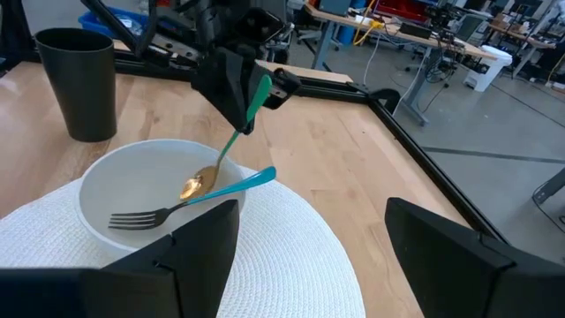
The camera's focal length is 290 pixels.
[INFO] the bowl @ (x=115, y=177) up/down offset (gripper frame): 6.0 centimeters down
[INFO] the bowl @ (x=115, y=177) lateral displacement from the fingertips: 18.0 centimeters to the left
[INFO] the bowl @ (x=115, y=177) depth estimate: 28.6 centimeters
